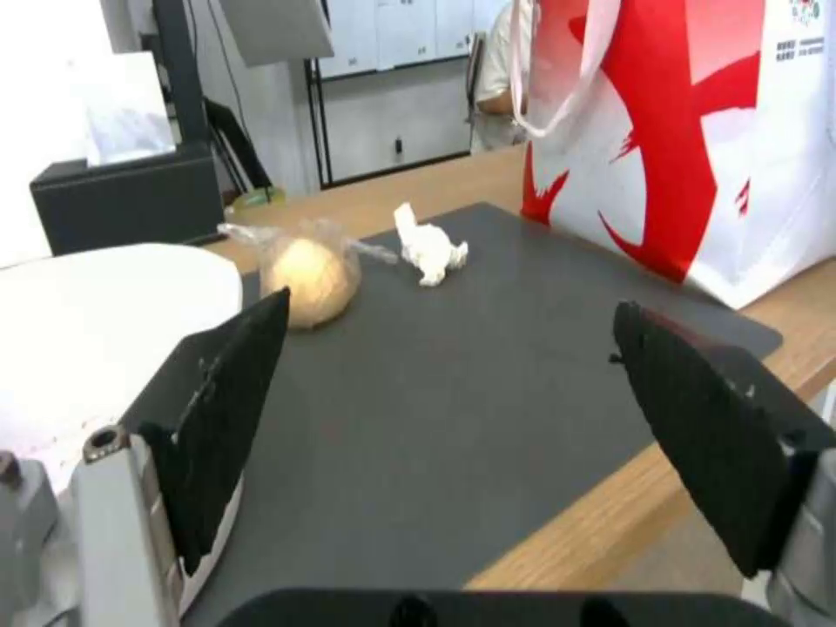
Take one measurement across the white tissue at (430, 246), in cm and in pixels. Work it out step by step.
Actual size ≈ 8.2 cm
Opposite edges: (400, 206), (447, 269)
Apparent size = √((447 − 400)² + (269 − 206)²) = 79 px
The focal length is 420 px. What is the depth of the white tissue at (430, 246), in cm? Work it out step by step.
Distance from the camera = focal length × actual size ÷ apparent size = 420 × 8.2 ÷ 79 = 43.6 cm
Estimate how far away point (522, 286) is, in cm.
42.6
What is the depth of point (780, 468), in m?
0.073
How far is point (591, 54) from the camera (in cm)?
34.6
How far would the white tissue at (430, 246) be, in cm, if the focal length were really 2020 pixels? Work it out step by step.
Distance from the camera = focal length × actual size ÷ apparent size = 2020 × 8.2 ÷ 79 = 209.7 cm
